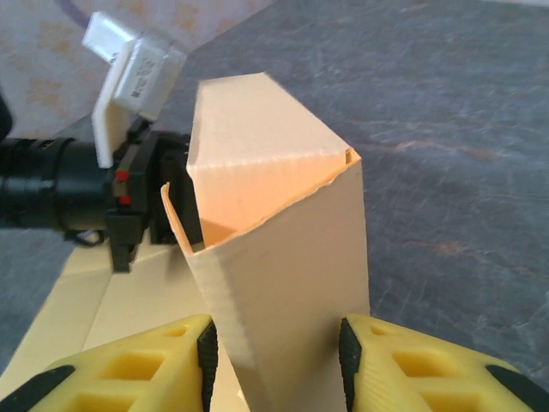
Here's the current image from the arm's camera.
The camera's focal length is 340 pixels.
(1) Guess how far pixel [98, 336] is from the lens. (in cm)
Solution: roughly 25.5 cm
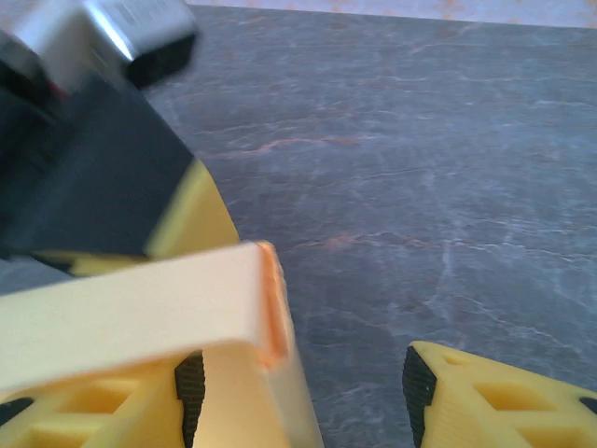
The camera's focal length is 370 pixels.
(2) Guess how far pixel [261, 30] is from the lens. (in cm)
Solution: roughly 46.2 cm
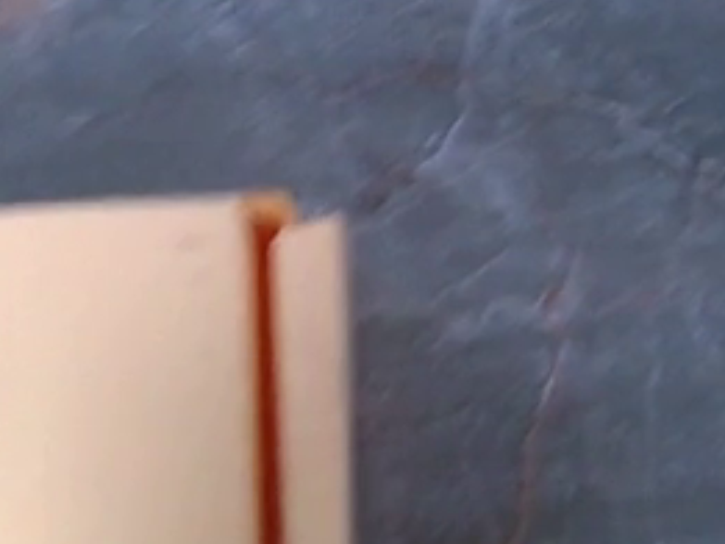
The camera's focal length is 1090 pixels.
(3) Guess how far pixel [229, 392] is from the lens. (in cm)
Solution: roughly 10.1 cm
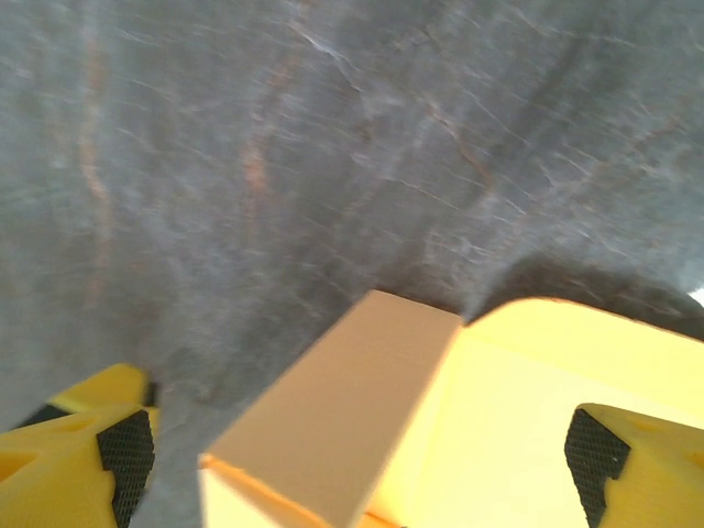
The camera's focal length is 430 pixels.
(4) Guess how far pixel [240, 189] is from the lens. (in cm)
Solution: roughly 19.9 cm
